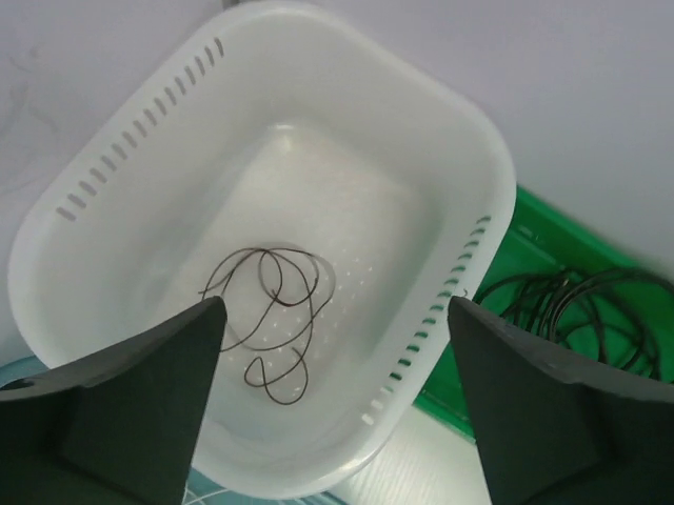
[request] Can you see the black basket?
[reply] no
